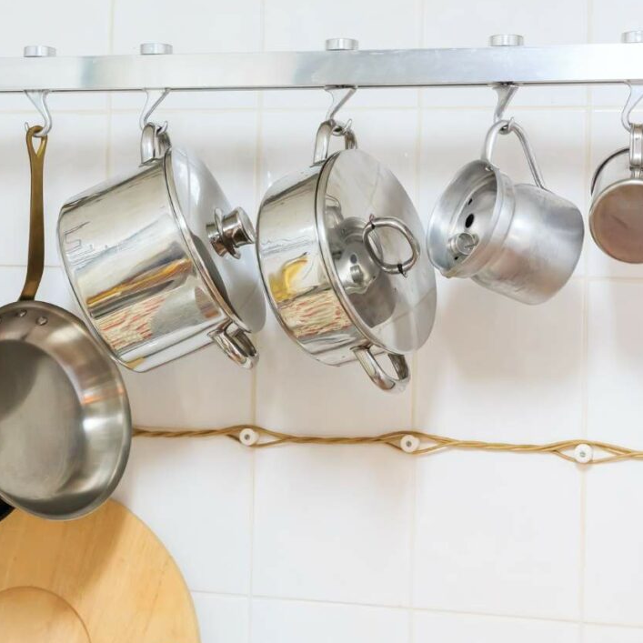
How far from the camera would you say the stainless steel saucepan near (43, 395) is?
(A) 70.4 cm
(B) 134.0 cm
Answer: (B)
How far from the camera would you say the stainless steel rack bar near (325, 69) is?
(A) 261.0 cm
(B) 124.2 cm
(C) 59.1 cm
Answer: (B)
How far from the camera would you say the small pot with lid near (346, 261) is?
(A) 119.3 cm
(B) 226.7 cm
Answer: (A)
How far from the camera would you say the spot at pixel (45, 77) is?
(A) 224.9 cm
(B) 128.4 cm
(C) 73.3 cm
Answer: (B)
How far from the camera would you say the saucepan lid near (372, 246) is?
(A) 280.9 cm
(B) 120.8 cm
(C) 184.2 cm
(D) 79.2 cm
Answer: (B)
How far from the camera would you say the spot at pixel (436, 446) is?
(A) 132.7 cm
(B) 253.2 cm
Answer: (A)
